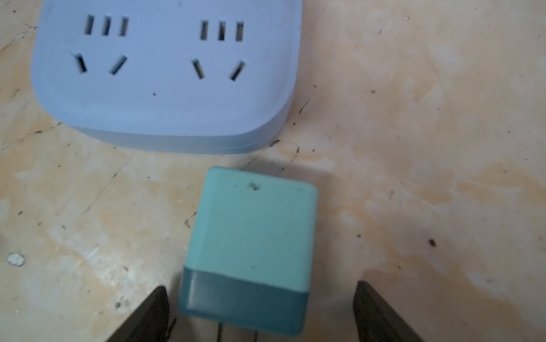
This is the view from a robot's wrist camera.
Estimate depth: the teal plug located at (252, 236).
81 mm.
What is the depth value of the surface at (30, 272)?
98 mm.
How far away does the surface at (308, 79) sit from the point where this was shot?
117 mm.
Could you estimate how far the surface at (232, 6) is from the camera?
88 mm.
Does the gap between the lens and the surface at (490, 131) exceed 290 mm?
No.
